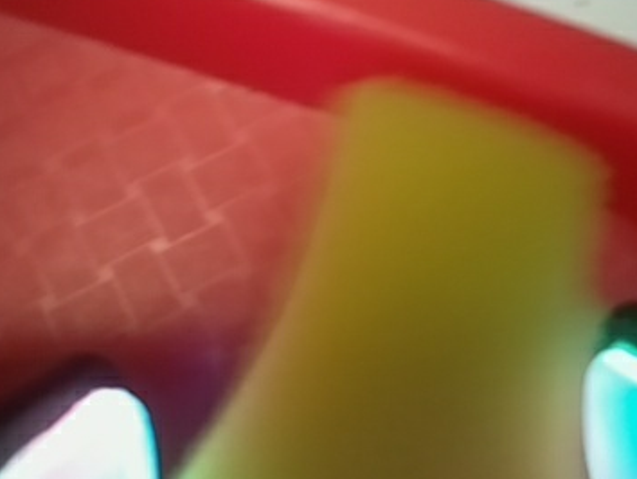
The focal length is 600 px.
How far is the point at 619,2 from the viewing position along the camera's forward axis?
9.3 cm

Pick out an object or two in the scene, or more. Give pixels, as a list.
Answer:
- yellow sponge (425, 355)

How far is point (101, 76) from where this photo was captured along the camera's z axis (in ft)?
0.320

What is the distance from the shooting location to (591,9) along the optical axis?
93mm

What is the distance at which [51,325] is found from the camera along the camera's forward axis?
0.096 m

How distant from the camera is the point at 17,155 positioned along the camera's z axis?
0.097m
